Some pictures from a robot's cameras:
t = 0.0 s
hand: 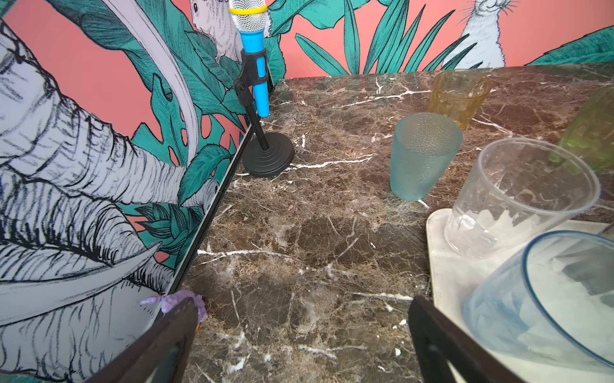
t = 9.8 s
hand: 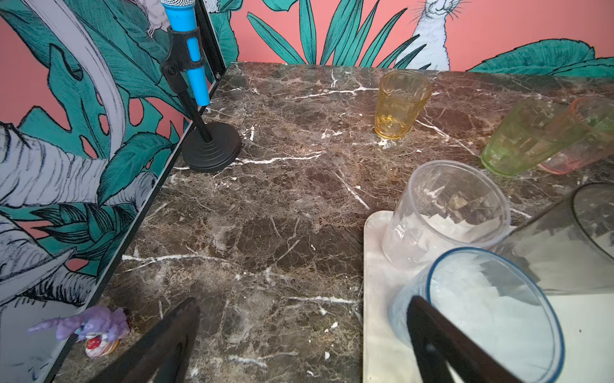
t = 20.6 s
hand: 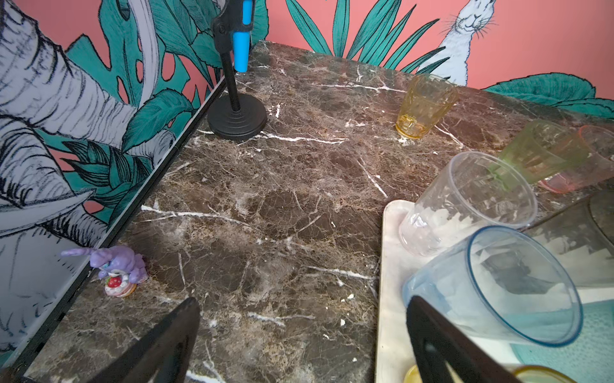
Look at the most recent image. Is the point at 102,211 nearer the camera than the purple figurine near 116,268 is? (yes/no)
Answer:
No.
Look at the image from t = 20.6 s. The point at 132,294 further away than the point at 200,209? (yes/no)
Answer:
No.
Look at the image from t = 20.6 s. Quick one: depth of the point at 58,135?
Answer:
Approx. 253 mm.
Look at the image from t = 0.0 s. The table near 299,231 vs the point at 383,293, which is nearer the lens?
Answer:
The point at 383,293.
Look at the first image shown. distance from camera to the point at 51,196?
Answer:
Approx. 233 mm.
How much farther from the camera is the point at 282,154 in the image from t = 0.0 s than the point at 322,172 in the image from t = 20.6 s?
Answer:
63 mm.
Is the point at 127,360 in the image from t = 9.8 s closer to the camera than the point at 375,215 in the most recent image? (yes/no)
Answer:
Yes.
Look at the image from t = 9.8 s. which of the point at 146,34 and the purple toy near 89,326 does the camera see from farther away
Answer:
The point at 146,34.
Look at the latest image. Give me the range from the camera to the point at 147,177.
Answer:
Approx. 405 mm.
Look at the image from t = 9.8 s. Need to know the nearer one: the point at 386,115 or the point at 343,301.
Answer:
The point at 343,301.
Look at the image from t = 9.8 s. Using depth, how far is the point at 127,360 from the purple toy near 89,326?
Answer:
Approx. 272 mm.
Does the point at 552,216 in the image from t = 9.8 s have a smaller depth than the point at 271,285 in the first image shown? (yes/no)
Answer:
Yes.
